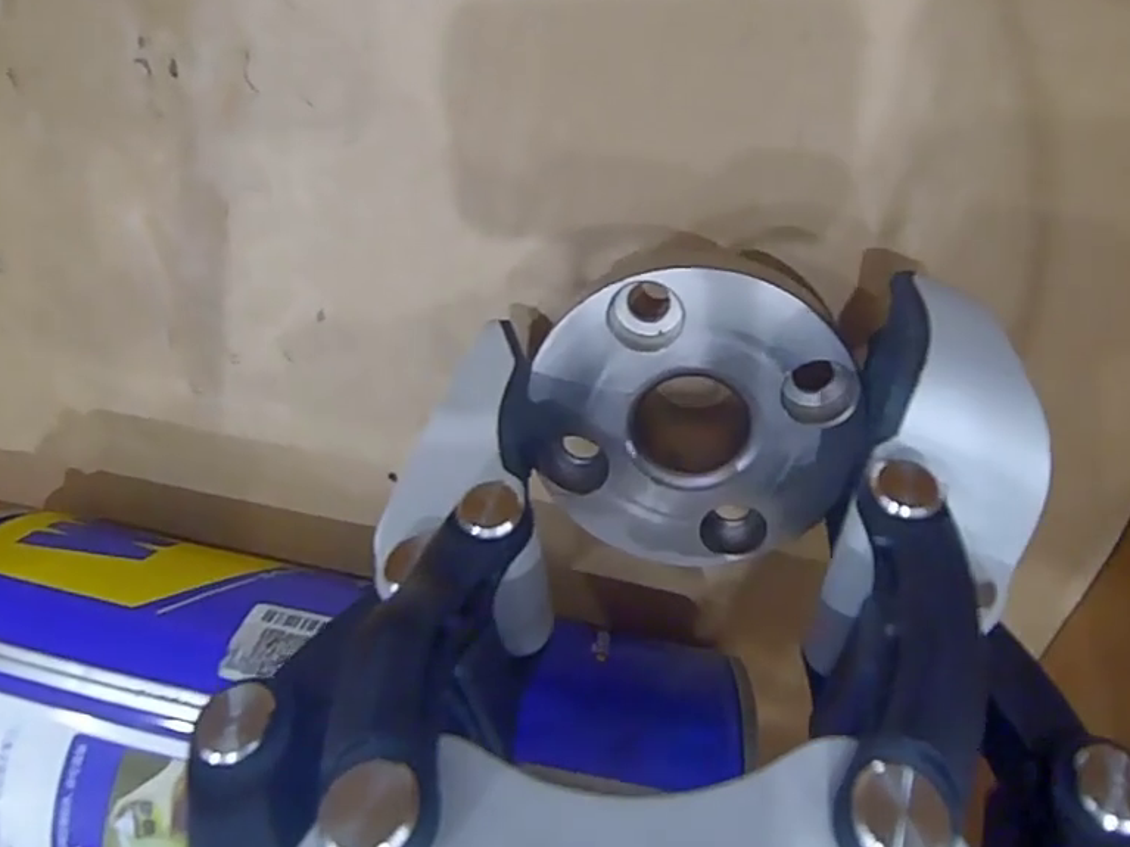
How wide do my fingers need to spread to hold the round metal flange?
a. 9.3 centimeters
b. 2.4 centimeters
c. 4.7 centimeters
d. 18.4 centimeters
c

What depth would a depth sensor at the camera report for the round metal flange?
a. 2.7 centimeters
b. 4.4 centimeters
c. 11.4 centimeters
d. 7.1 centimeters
c

